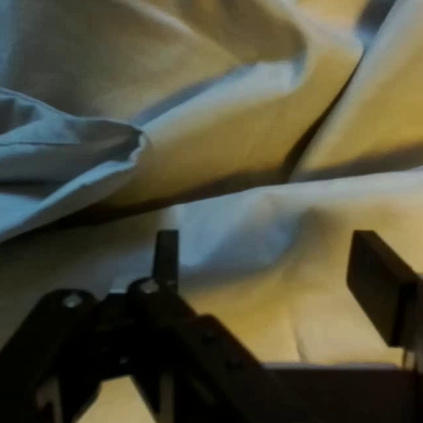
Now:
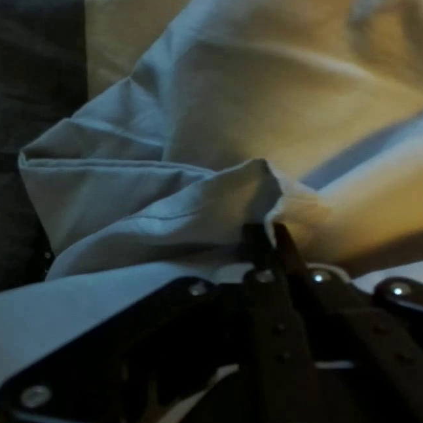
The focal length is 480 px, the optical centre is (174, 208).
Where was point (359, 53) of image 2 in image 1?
[181, 11]
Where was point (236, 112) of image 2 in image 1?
[69, 48]
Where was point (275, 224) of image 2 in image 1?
moved
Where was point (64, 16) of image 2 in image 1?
out of view
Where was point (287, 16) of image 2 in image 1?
out of view
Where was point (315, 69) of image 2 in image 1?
[143, 18]
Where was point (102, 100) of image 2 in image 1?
out of view
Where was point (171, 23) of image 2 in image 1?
out of view
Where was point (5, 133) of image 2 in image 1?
out of view
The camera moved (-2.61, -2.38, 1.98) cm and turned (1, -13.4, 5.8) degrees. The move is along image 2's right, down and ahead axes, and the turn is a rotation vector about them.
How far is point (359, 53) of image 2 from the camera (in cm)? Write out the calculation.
Match in image 1: (181, 11)
Lens distortion: small
With the camera's turn undone = (181, 11) rotated by (-1, 13.4, -5.8) degrees = (275, 10)
Shift in x = 275 − 359 = -84 px
Pixels from centre = 275 − 174 = 101 px
Depth = (focal length × move right − pixels from centre × move ahead) ÷ shift = (480 × (-2.61) − 101 × 1.98) ÷ (-84) = (-1252.8 − 199.98) ÷ (-84) = -1452.78 ÷ (-84) = 17.3 cm
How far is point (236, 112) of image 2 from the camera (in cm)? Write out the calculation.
Match in image 1: (69, 48)
Lens distortion: small
With the camera's turn undone = (69, 48) rotated by (-1, 13.4, -5.8) degrees = (168, 67)
Shift in x = 168 − 236 = -68 px
Pixels from centre = 168 − 174 = -6 px
Depth = (focal length × move right − pixels from centre × move ahead) ÷ shift = (480 × (-2.61) − (-6) × 1.98) ÷ (-68) = (-1252.8 − (-11.88)) ÷ (-68) = -1240.92 ÷ (-68) = 18.2 cm
